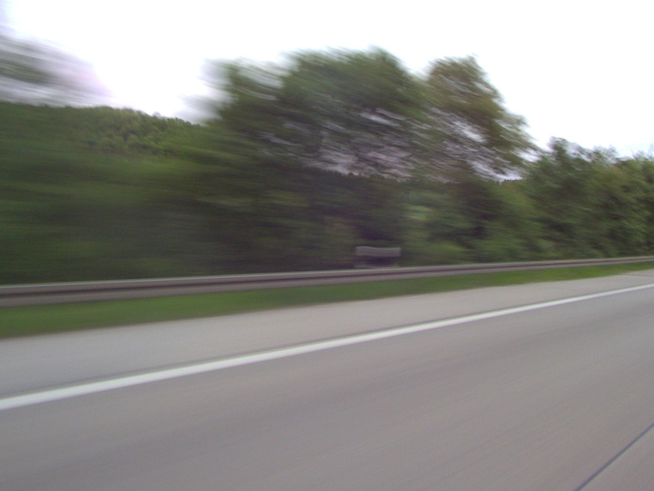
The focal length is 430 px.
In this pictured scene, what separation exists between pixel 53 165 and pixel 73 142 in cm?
148

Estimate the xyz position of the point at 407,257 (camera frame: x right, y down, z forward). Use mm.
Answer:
(3520, 523, 18778)

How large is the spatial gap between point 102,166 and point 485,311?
35.4ft

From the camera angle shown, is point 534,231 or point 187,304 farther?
point 534,231

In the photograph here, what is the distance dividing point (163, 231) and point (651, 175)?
4576cm

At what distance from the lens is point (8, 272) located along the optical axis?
406 inches

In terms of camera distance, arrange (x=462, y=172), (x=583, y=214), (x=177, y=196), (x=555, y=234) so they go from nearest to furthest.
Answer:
(x=177, y=196)
(x=462, y=172)
(x=555, y=234)
(x=583, y=214)

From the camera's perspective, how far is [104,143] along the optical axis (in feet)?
42.7

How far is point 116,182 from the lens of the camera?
12.6 meters

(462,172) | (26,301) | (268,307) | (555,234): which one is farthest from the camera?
(555,234)

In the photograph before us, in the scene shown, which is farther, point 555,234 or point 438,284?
point 555,234

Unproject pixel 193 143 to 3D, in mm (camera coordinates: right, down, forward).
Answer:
(-4015, -2972, 13331)

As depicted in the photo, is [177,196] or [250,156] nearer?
[177,196]

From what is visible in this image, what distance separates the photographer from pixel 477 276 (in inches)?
624

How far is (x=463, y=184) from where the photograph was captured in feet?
87.7

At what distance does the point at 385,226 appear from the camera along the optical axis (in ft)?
59.3

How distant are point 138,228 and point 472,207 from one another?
18.5 meters

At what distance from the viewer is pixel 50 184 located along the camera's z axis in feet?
37.9

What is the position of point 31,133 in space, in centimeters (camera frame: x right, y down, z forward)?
(-710, -259, 1083)

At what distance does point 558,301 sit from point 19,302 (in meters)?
11.3

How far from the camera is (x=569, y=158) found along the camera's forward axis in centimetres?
2747

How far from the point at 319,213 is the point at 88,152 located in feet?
27.6

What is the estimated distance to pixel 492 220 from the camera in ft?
77.2
